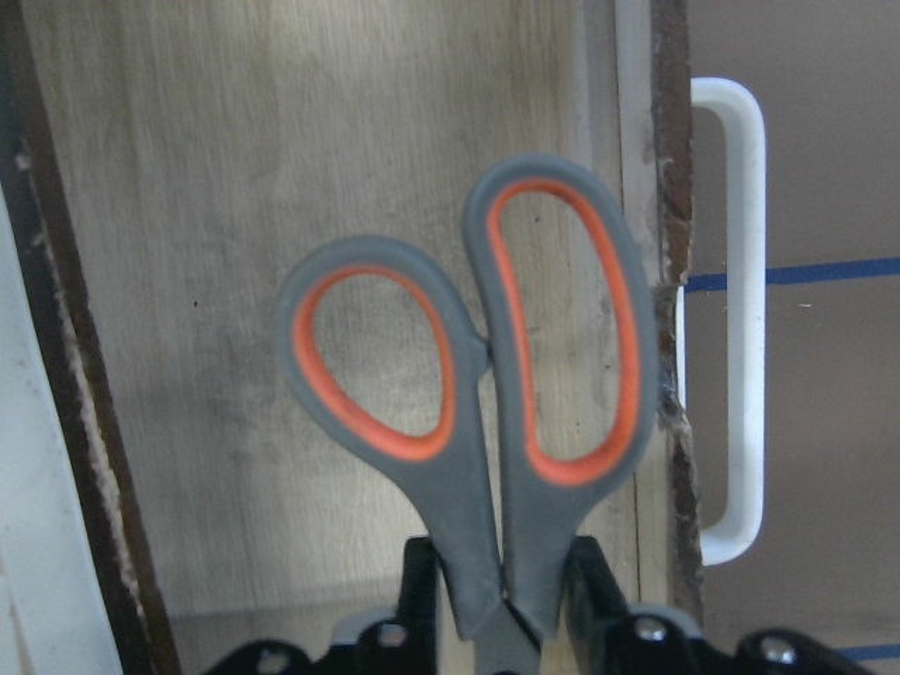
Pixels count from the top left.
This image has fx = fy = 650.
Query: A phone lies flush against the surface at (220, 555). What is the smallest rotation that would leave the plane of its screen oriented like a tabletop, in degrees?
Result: 4 degrees
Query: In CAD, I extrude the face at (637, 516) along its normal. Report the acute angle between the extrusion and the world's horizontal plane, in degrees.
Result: 8 degrees
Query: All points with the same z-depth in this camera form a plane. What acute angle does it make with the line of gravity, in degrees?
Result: 79 degrees
